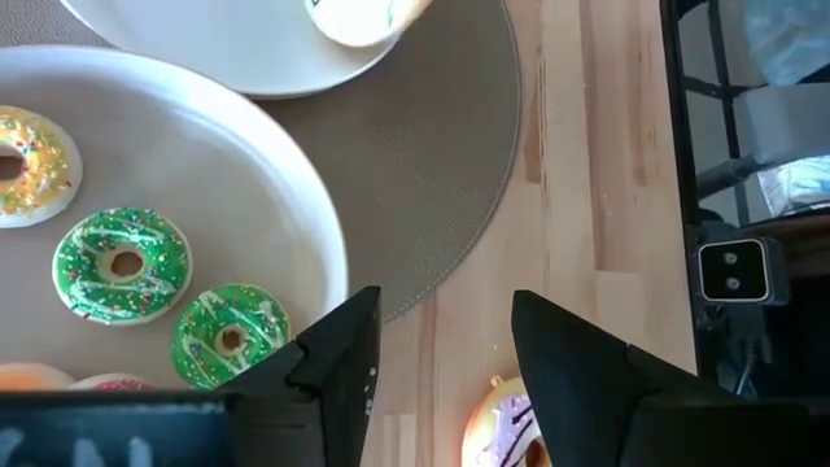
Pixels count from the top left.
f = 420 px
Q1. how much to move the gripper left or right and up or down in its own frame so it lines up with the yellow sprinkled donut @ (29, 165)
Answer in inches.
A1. You'd move 6.5 in left and 1.0 in up.

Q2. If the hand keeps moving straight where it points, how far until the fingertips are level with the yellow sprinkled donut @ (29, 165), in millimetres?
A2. About 67 mm.

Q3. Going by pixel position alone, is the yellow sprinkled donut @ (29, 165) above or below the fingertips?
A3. In the image, the yellow sprinkled donut @ (29, 165) is above the fingertips.

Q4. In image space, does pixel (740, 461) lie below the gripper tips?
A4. Yes.

